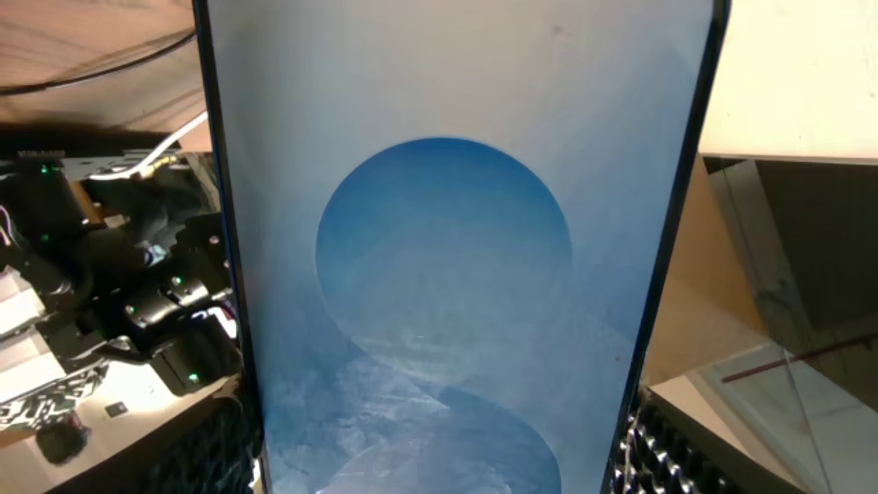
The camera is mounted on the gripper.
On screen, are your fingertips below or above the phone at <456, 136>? below
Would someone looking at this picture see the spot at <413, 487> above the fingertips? no
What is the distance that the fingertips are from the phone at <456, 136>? approx 5.7 centimetres
